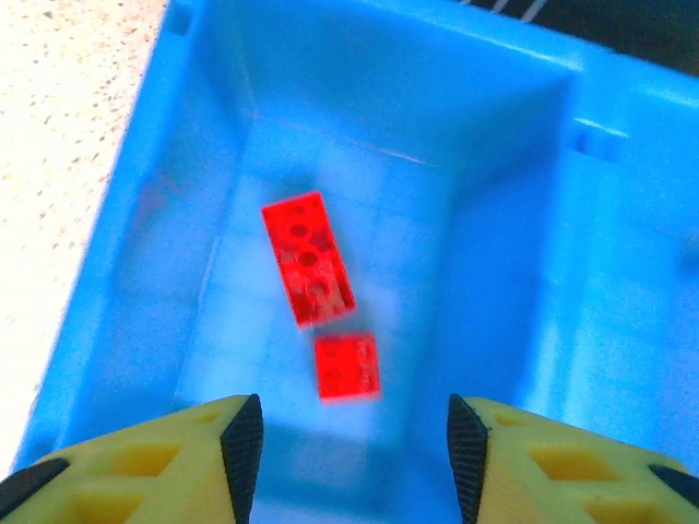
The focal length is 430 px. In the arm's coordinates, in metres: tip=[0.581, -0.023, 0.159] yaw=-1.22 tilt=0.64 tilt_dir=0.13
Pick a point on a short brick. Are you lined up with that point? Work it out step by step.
Short brick: at (347, 367)
Going straight down, the gripper lands at: (318, 364)
Error right in the image ≈ 0.015 m
Error up in the image ≈ -0.001 m
Image right, in the arm's axes = (cos(yaw), sin(yaw)) = (cos(-1.22), sin(-1.22)) = (0.344, -0.939)
Image up, in the arm's axes = (-sin(yaw), cos(yaw)) = (0.939, 0.344)
Move = error right * image right + error up * image up = 0.015 * (0.344, -0.939) + (-0.001) * (0.939, 0.344) = (0.004, -0.014) m
Target = tip + move = (0.581, -0.023) + (0.004, -0.014) = (0.585, -0.037) m
Distance to move = sqrt(0.004^2 + (-0.014)^2) = 0.015 m
Lined up (within 0.02 m)? 0.015 < 0.02, so yes
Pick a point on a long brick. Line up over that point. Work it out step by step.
Long brick: at (309, 260)
Going straight down, the gripper lands at: (318, 364)
Error right in the image ≈ -0.005 m
Error up in the image ≈ 0.052 m
Image right, in the arm's axes = (cos(yaw), sin(yaw)) = (cos(-1.22), sin(-1.22)) = (0.344, -0.939)
Image up, in the arm's axes = (-sin(yaw), cos(yaw)) = (0.939, 0.344)
Move = error right * image right + error up * image up = -0.005 * (0.344, -0.939) + 0.052 * (0.939, 0.344) = (0.047, 0.023) m
Target = tip + move = (0.581, -0.023) + (0.047, 0.023) = (0.628, 0.000) m
Distance to move = sqrt(0.047^2 + 0.023^2) = 0.052 m
Lined up to begin with (within 0.02 m)? 0.052 >= 0.02, so no
